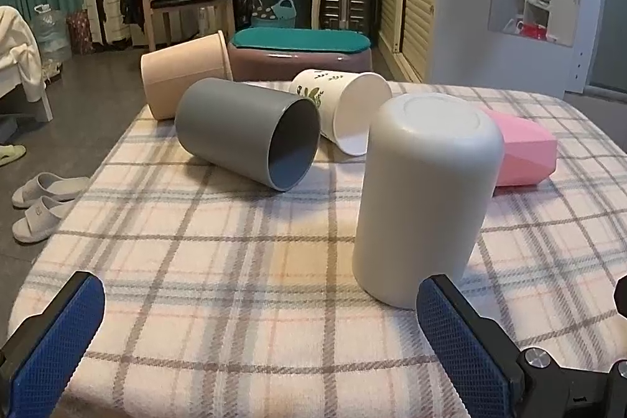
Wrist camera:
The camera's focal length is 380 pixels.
Q: The arm must reach the beige cup at 171,68, starting from the white paper cup at 348,99; which direction across the image is that, left or right?
A: left
Q: If motion from the beige cup at 171,68's position to the white paper cup at 348,99's position continued one more equal step, would it end up to the left or right of the white paper cup at 348,99?
A: right
Q: Using the usual image convention with the origin at the top-left corner, which has a smaller row index: the beige cup at 171,68 or the grey cup at 261,133?
A: the beige cup
